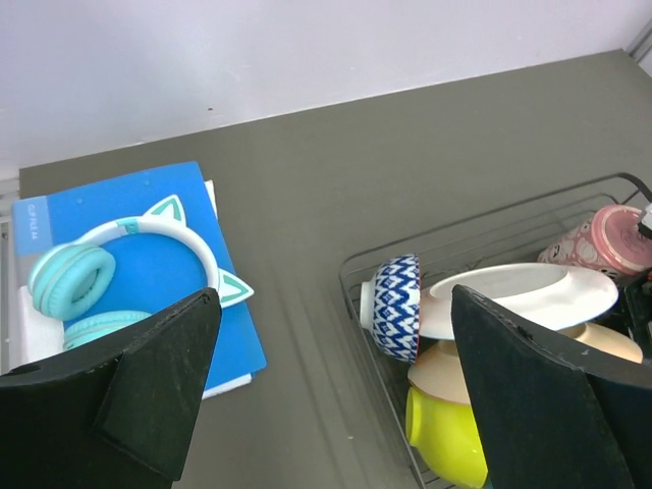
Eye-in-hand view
- Should the camera pan left to bring the cream plate at (x=555, y=295) to the centre of the shot?
- No
- If this image were projected onto a see-through screen, is the cream plate at (x=555, y=295) on the left or right for viewers on the projector's side?
- Right
